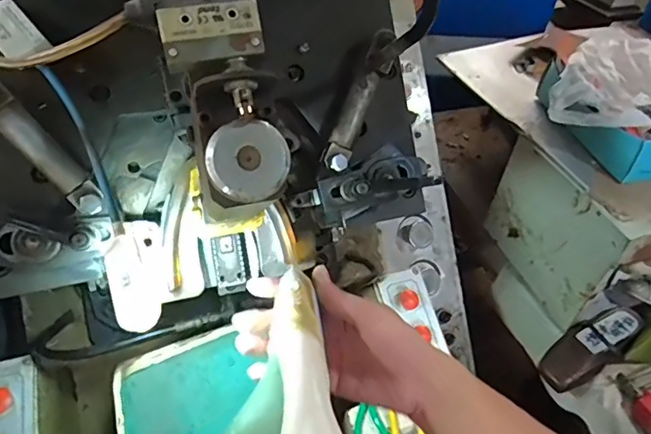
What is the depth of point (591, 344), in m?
0.94
